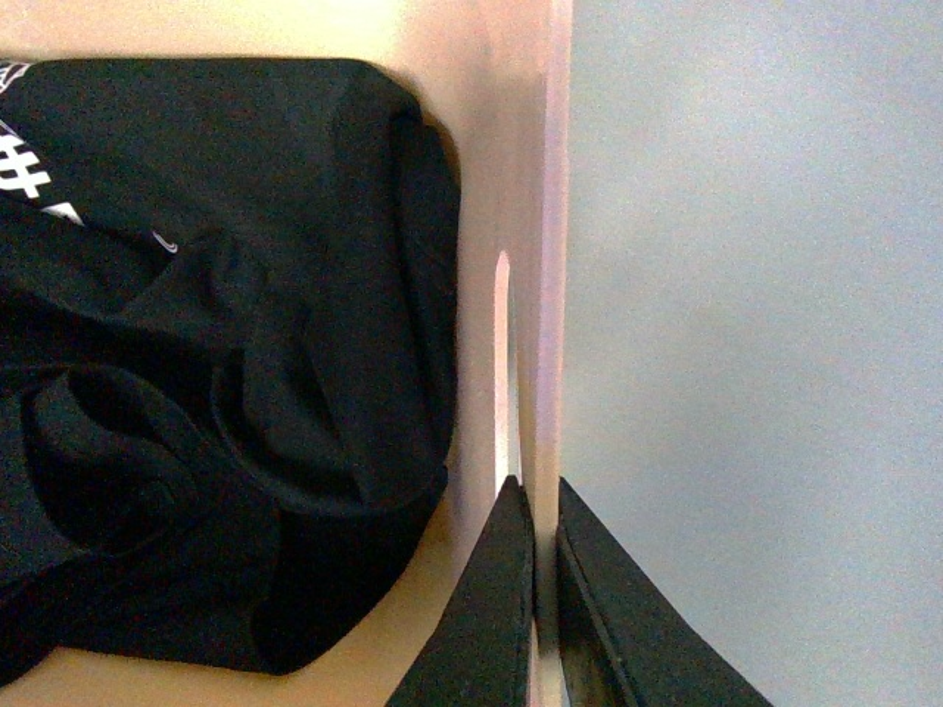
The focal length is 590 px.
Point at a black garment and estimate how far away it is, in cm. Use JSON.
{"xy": [227, 349], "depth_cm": 23.4}
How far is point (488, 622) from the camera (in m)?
0.068
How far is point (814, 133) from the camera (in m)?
0.326
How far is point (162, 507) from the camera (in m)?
0.240
